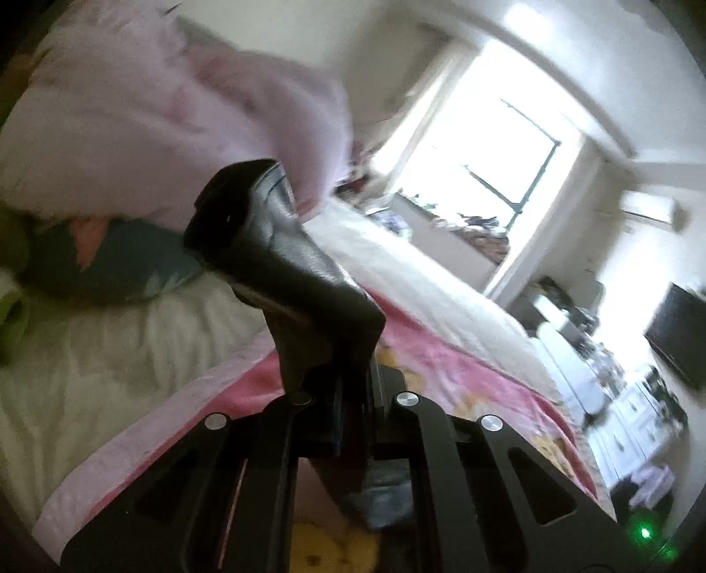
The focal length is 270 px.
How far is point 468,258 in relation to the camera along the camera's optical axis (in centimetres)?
277.3

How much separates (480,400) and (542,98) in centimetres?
348.9

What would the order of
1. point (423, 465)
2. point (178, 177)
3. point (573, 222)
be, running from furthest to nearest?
point (573, 222) > point (178, 177) > point (423, 465)

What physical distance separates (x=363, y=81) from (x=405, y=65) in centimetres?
50.7

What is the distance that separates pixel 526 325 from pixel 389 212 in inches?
77.15

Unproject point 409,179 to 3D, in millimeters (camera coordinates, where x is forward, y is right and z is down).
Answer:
(2904, 646, -1163)

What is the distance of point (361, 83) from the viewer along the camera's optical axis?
236.2cm

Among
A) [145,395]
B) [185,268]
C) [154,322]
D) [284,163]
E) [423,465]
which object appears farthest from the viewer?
[284,163]

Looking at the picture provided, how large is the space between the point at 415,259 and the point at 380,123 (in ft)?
5.69

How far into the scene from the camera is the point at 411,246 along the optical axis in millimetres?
1717

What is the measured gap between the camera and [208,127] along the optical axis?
302 mm

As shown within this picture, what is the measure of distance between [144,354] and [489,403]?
74.6cm

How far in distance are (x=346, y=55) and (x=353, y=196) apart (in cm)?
155.6

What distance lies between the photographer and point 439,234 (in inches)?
108.61

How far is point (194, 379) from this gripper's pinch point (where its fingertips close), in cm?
29.2

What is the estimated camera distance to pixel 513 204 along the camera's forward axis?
296.2 cm

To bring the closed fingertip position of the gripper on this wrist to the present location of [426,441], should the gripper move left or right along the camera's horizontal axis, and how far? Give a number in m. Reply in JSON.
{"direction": "right", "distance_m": 0.018}

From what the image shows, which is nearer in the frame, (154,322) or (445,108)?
(154,322)

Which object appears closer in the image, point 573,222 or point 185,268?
point 185,268

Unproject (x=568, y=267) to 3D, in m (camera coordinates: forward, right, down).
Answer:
(2.409, 2.483, -0.159)

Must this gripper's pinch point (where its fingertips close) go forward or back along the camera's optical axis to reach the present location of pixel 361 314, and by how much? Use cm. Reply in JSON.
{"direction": "back", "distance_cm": 5.1}

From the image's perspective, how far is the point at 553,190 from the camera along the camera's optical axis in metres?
2.22

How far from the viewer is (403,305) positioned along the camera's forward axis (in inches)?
34.57

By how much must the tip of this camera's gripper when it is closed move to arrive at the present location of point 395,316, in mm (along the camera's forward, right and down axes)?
(592, 116, 58)

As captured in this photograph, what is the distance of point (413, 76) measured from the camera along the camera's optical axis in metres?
2.24

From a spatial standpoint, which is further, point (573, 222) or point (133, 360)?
point (573, 222)

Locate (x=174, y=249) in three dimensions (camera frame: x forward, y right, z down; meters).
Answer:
(0.349, -0.272, -0.049)
